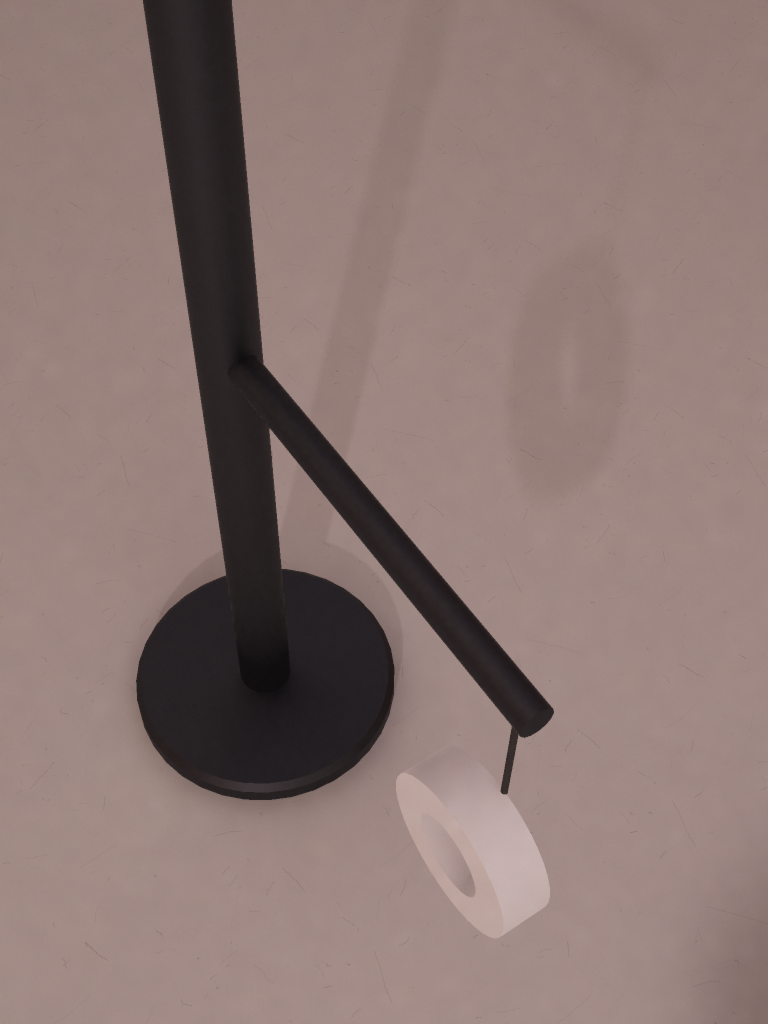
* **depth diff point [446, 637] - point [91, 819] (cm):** -21.9
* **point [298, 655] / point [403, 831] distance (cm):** 9.9
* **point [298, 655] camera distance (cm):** 66.3
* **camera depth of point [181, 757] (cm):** 62.9
